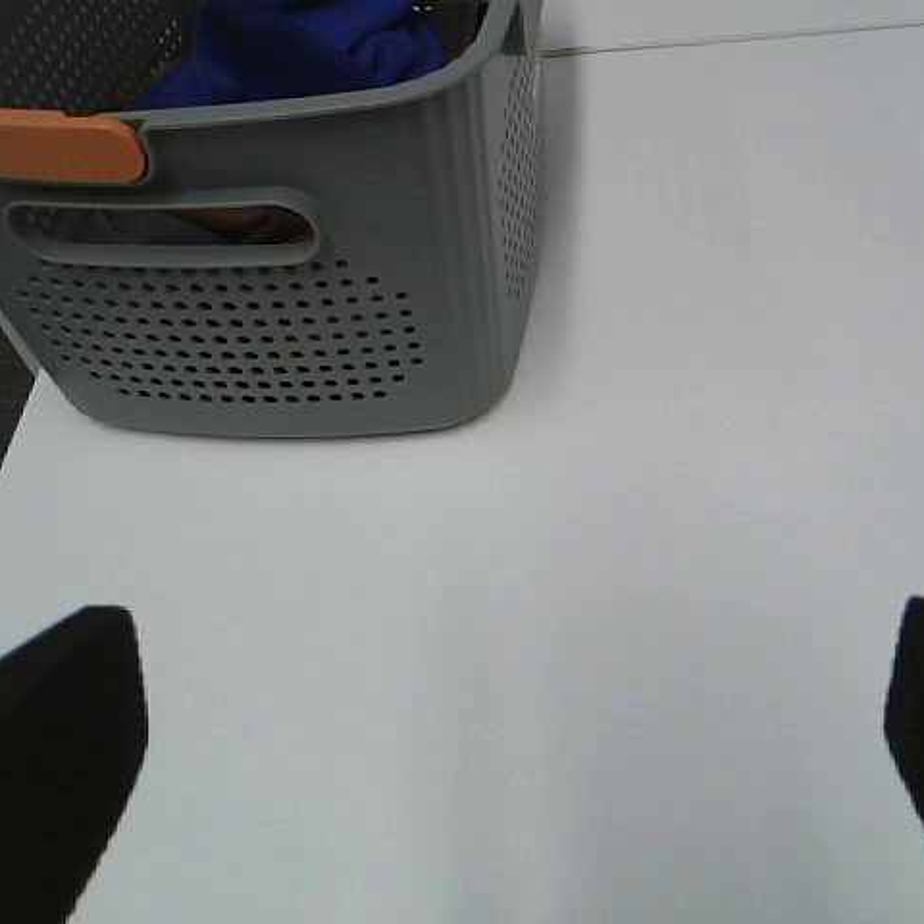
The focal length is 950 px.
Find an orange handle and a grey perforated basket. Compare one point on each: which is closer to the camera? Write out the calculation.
Orange handle: pixel (20, 141), depth ≈ 33.1 cm
Grey perforated basket: pixel (272, 337), depth ≈ 42.3 cm
Comparison: 33.1 < 42.3
Answer: orange handle
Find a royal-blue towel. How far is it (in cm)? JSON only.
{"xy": [299, 47], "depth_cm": 49.0}
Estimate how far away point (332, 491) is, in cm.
46.0
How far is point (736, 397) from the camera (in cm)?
47.7
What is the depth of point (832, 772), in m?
0.356
